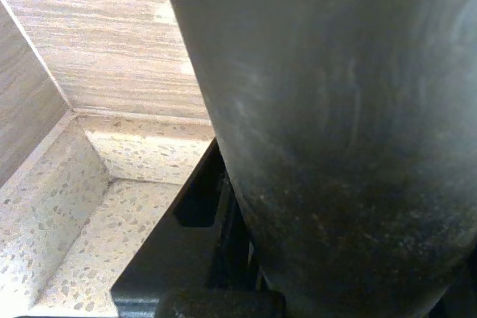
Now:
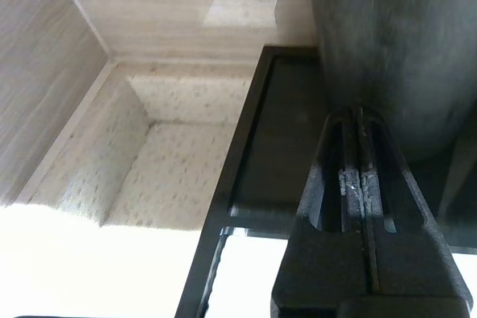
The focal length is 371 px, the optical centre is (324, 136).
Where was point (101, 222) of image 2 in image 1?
[31, 304]
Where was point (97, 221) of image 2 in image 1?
[26, 303]
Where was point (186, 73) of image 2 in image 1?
[152, 130]
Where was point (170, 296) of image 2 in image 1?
out of view
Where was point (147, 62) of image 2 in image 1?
[111, 116]
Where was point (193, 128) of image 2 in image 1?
[157, 189]
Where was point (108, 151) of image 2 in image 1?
[52, 216]
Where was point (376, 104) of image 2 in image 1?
moved
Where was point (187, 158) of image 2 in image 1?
[147, 225]
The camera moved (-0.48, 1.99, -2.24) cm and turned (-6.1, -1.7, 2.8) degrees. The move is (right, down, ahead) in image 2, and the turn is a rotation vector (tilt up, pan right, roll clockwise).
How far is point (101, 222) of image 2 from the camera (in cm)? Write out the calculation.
In image 1: (31, 304)
Lens distortion: too large to triangulate
Depth by eye ≈ 22.1 cm
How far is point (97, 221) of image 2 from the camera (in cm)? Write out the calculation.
In image 1: (26, 303)
Lens distortion: too large to triangulate
Depth by eye ≈ 21.6 cm
